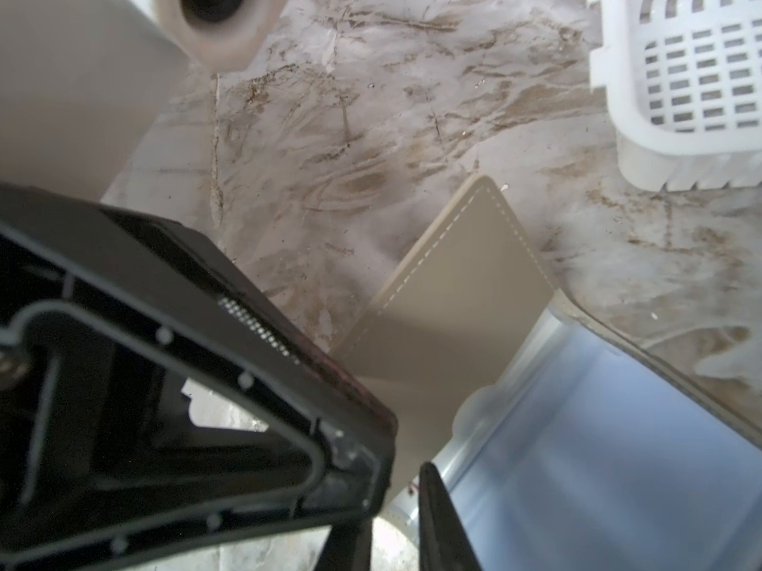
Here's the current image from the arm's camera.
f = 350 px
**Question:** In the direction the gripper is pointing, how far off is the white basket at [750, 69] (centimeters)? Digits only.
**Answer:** 9.6

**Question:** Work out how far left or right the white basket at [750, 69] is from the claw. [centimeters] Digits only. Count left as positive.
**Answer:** -13.7

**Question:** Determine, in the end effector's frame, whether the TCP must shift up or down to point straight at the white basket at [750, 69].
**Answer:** up

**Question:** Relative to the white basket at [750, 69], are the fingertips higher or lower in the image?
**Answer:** lower

